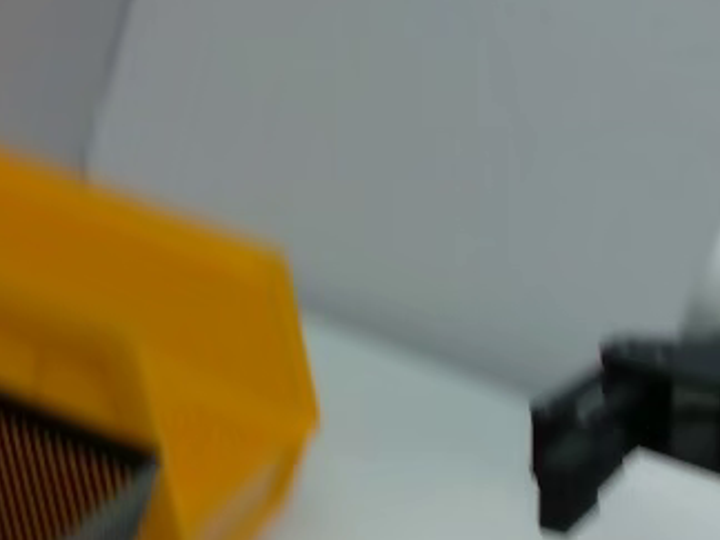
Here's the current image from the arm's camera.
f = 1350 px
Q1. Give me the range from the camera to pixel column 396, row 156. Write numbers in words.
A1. eighty-six centimetres

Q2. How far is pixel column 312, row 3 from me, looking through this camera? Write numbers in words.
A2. eighty-six centimetres

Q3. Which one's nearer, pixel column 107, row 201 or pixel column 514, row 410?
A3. pixel column 107, row 201

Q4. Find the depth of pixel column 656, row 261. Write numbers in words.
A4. eighty-four centimetres

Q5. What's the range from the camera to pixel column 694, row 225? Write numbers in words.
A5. eighty-three centimetres

